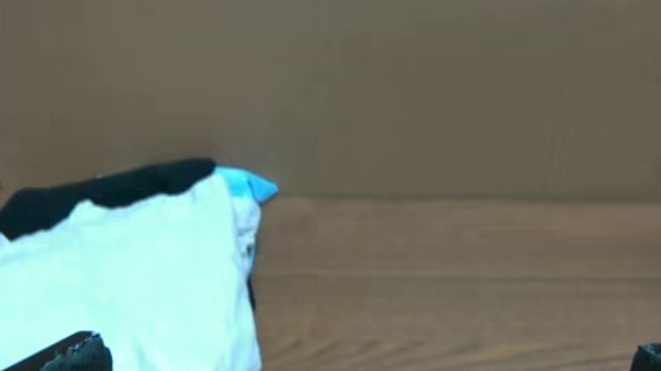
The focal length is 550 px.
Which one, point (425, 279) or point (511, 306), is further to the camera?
point (425, 279)

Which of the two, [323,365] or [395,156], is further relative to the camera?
[395,156]

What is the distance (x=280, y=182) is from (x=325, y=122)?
9.7 cm

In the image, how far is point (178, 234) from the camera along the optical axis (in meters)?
0.477

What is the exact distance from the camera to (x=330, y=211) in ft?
2.088

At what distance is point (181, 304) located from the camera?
15.66 inches

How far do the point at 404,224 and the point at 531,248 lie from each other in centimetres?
14.0

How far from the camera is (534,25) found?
0.572m

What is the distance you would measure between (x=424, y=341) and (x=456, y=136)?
0.278 m

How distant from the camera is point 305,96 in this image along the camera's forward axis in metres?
0.620

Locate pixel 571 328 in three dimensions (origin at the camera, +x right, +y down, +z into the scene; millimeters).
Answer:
(205, 122, 449)

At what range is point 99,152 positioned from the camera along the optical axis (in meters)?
0.665

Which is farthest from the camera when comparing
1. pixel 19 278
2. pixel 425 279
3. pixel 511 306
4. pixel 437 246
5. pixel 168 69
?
pixel 168 69

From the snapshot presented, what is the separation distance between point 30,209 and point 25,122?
116 millimetres

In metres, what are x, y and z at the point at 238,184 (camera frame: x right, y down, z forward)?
(-0.100, -0.001, 0.612)

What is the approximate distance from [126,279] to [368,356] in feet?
0.628

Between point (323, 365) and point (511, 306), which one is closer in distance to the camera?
point (323, 365)

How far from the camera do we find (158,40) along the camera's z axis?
23.61 inches

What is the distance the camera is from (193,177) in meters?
0.608

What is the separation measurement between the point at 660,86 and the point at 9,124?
757mm

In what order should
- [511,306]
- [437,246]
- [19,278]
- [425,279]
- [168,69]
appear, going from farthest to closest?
1. [168,69]
2. [437,246]
3. [425,279]
4. [511,306]
5. [19,278]

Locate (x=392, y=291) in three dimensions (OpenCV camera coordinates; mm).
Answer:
(58, 97, 500)

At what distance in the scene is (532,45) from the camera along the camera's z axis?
0.581 m
